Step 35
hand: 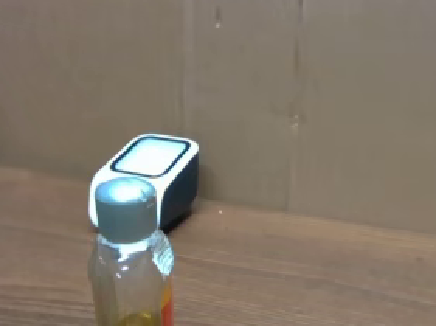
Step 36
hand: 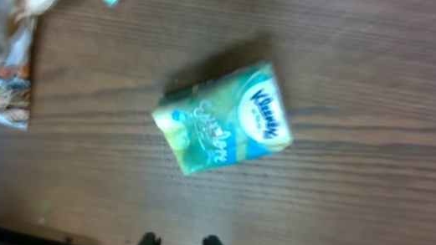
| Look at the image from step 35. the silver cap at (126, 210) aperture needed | 0.030 meters |
